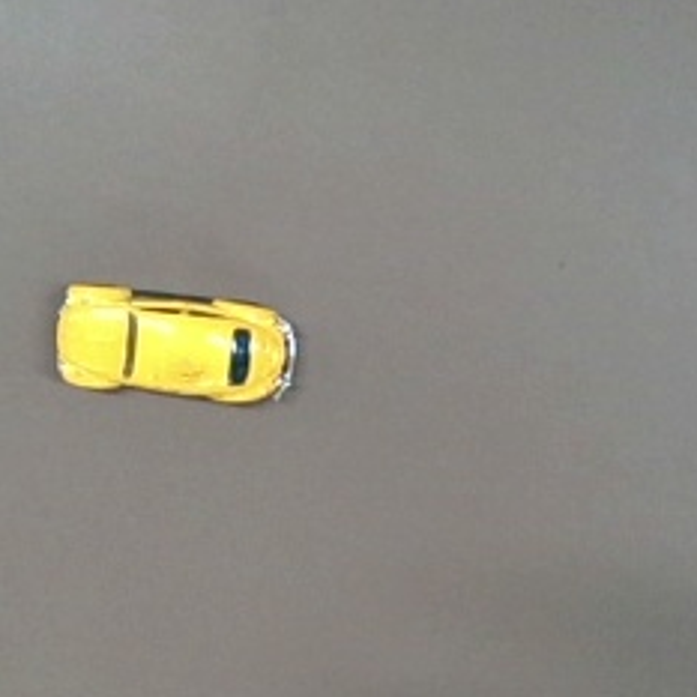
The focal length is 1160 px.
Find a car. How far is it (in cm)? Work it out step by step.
Location: (180, 345)
Endpoints: (54, 332), (295, 358)
Size in pixels = √((295 − 54)² + (358 − 332)²) = 242 px
Real size ≈ 11.1 cm
Distance from the camera = focal length × real size / size in pixels = 1160 × 11.1 / 242 = 53.2 cm
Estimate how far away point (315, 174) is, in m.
0.54
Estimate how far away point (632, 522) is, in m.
0.56
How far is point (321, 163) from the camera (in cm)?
53.7
